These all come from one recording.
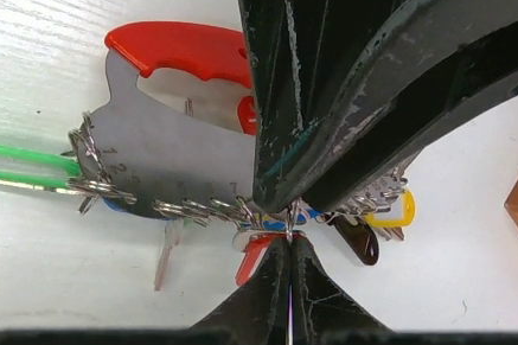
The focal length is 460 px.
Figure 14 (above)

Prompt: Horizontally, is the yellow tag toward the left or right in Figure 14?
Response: right

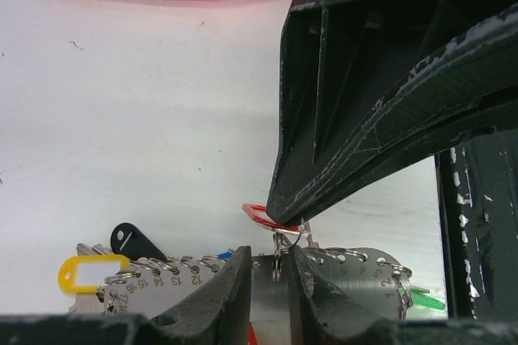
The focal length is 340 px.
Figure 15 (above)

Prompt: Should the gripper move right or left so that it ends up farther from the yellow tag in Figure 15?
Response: right

